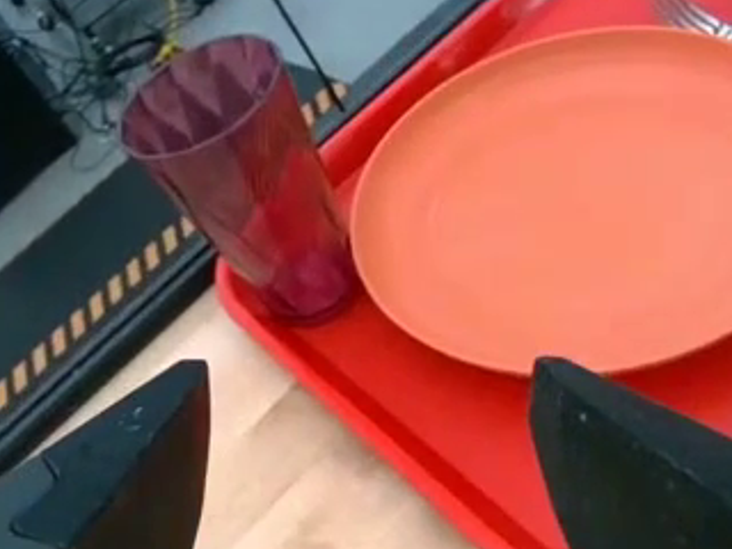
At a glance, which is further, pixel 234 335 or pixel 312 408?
pixel 234 335

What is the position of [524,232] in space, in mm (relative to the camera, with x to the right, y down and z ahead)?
(90, -24, 437)

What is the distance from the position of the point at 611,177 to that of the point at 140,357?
0.32 metres

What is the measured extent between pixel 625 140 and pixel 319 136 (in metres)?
0.21

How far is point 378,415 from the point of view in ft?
1.29

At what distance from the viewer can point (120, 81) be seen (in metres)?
2.72

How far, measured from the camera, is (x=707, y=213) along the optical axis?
0.40 metres

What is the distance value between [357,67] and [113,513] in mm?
2271

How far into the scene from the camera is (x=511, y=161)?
0.47m

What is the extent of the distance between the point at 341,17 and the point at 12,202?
4.277 feet

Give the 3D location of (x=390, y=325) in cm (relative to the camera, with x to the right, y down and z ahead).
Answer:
(1.3, 3.0, 43.4)

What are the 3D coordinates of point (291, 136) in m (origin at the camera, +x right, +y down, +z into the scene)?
(-0.037, -0.067, 0.361)

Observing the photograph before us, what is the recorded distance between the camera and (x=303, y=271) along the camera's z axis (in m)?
0.42

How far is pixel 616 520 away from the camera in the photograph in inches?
3.37

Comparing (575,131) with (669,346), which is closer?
(669,346)

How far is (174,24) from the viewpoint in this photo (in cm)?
284.8

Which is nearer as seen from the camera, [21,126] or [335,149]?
[335,149]

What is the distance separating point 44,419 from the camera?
0.47m

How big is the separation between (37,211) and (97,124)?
0.40 m

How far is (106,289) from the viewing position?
6.429 ft

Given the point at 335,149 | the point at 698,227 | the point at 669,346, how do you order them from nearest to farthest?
the point at 669,346 → the point at 698,227 → the point at 335,149

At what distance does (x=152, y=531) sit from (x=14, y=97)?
2.67 meters

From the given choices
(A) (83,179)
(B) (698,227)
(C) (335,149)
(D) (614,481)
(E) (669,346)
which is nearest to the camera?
(D) (614,481)
